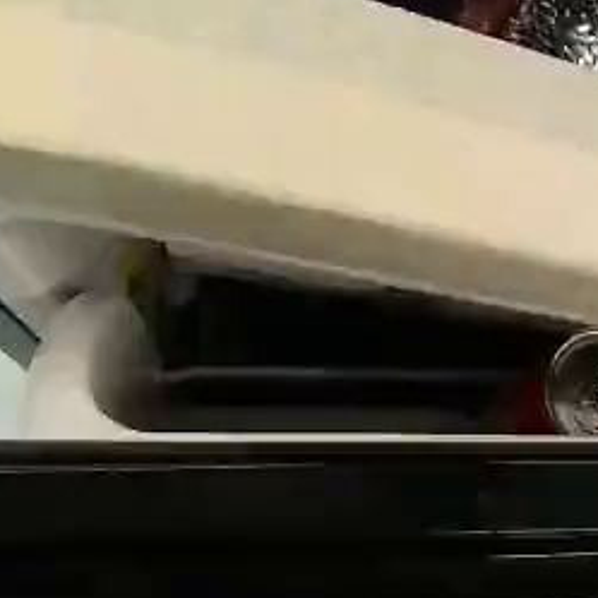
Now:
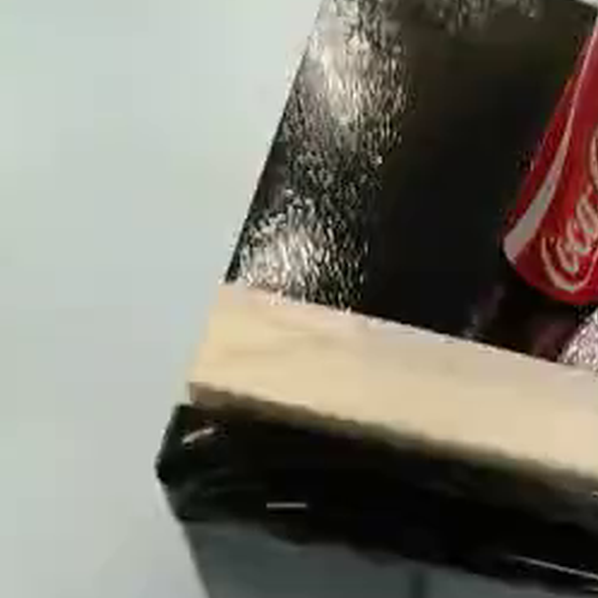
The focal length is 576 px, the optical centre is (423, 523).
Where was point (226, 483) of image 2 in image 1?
moved
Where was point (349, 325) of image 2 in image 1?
out of view
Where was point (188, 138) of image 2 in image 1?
out of view
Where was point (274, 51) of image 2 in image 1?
out of view
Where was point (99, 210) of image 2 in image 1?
out of view
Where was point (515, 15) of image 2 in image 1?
out of view
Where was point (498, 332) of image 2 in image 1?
out of view
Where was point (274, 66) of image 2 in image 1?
out of view
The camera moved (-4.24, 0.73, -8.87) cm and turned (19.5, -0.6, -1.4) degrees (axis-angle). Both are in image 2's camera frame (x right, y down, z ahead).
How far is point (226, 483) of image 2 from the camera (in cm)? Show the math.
In image 1: it moved, so can't triangulate
Estimated depth ≈ 21.7 cm
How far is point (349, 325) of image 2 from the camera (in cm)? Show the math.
In image 1: out of view, so can't triangulate
Estimated depth ≈ 24.5 cm
